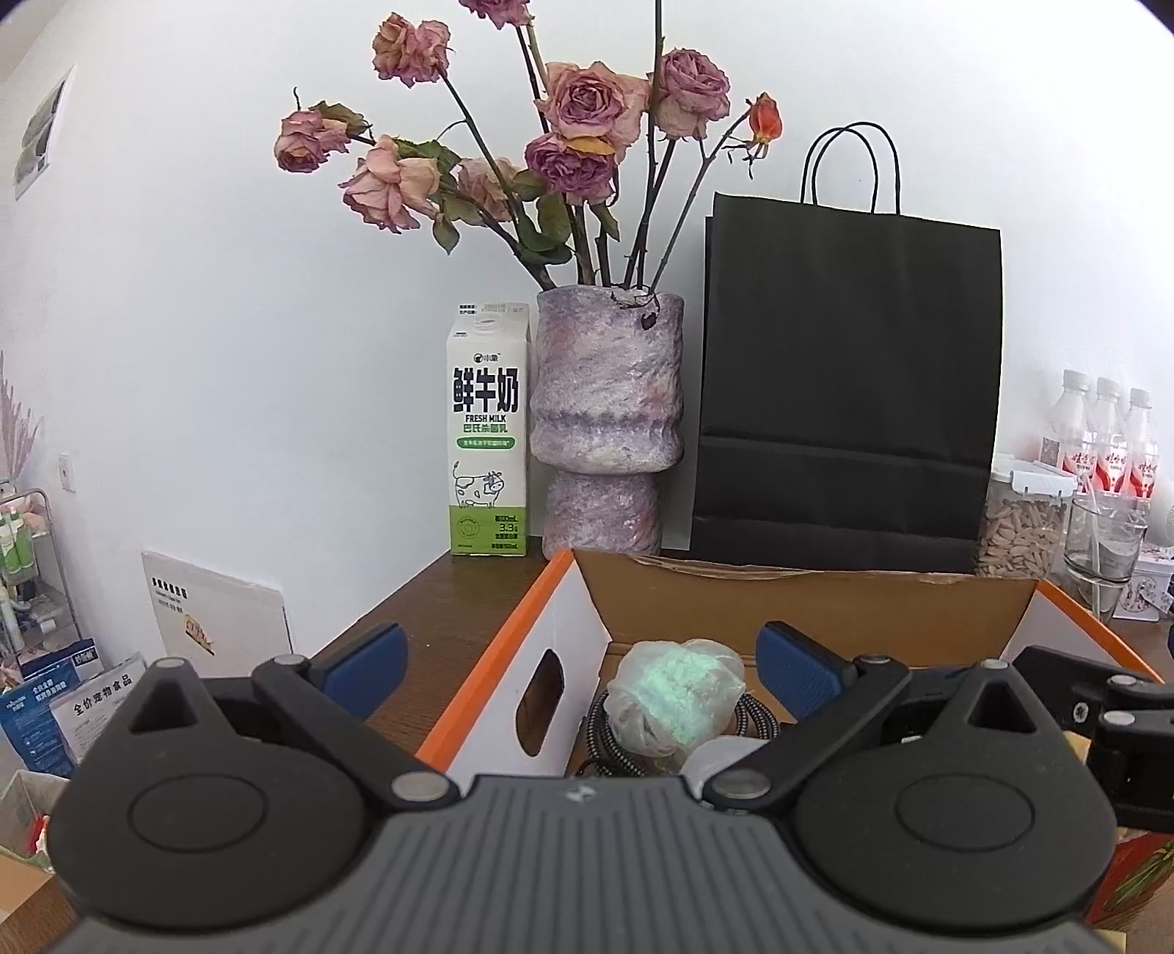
1. If the left and right halves of the photo were swapped, would the black paper bag near (x=853, y=332) end up in the left half?
Yes
2. Does the black paper bag near (x=853, y=332) come before or after the image centre in a left-to-right scan?
After
